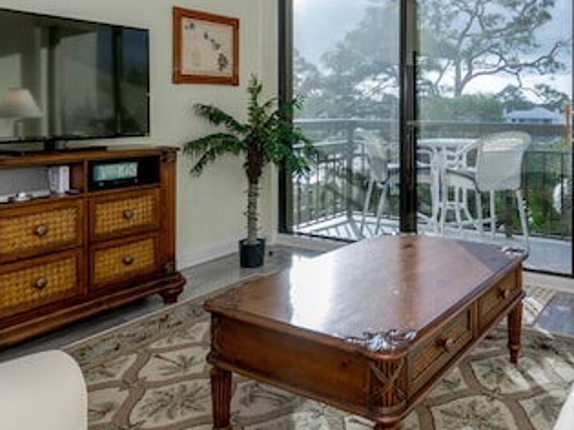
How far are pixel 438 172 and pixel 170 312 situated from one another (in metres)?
2.13

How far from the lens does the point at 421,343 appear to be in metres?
1.78

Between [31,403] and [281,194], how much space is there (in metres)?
4.08

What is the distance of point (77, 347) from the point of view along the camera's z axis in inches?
122

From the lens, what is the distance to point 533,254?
3960mm

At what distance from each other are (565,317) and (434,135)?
1.69 meters

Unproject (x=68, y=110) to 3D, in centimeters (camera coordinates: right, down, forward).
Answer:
(-120, -59, 358)

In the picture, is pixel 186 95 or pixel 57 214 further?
pixel 186 95

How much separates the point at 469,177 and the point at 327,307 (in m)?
2.59

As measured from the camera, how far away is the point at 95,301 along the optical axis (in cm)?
345

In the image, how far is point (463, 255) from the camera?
2.58 meters

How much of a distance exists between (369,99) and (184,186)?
1546 mm

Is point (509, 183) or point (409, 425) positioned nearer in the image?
point (409, 425)

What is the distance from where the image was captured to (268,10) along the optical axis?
199 inches

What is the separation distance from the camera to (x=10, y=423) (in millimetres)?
1257

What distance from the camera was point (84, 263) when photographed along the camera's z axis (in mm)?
3420

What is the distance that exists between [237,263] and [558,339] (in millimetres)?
2539

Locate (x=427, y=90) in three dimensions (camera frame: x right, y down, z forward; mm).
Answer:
(1036, -918, 4341)

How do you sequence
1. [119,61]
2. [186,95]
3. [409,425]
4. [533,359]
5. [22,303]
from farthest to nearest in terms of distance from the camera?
1. [186,95]
2. [119,61]
3. [22,303]
4. [533,359]
5. [409,425]

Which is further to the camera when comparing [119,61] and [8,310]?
[119,61]

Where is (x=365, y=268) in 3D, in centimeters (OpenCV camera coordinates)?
(32, 22, 244)

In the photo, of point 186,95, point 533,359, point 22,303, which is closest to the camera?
point 533,359

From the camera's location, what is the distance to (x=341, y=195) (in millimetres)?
5029
